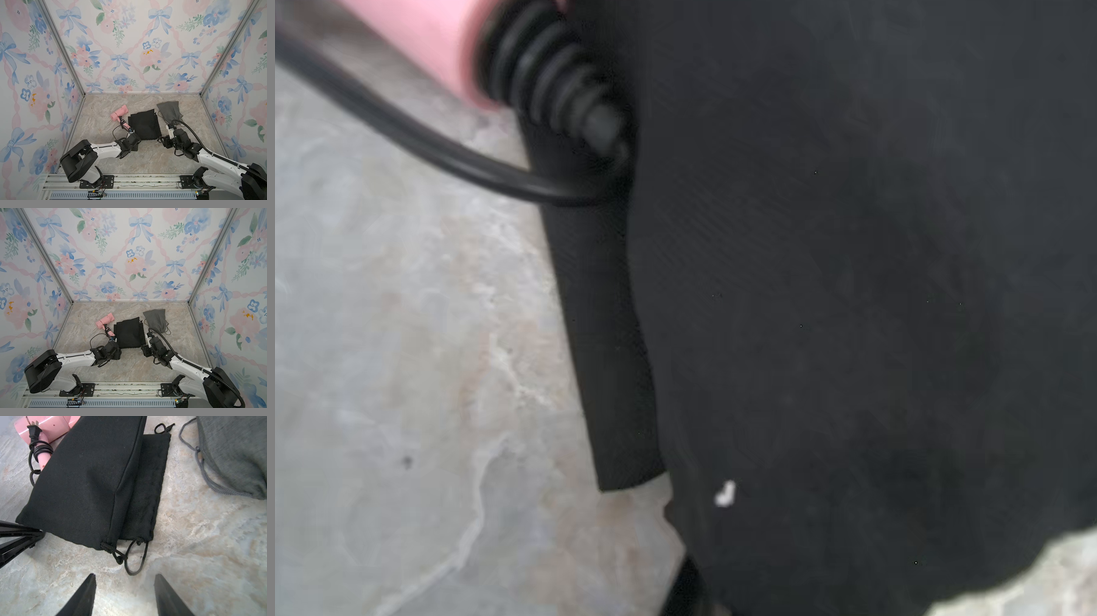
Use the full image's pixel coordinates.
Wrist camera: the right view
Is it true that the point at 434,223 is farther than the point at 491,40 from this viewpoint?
Yes

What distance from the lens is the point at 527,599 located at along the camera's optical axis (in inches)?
3.77

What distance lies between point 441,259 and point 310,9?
6.3 cm

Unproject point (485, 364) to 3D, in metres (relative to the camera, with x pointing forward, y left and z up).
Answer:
(0.102, 0.045, -0.012)

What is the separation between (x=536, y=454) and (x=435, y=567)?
2.9 centimetres

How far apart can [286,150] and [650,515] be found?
11.3 centimetres

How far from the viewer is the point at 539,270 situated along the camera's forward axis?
0.10 metres

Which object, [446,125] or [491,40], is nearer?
[491,40]

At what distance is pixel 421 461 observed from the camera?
0.10 metres

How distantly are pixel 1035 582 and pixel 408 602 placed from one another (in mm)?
156

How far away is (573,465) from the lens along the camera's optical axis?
0.327 feet

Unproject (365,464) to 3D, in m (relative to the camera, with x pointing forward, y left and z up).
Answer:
(0.098, 0.068, -0.031)

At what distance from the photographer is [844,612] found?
0.204 ft

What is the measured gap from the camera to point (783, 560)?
2.50 inches

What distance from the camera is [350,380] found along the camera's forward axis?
0.10 meters

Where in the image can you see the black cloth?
(925, 258)

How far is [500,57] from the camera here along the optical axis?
86mm
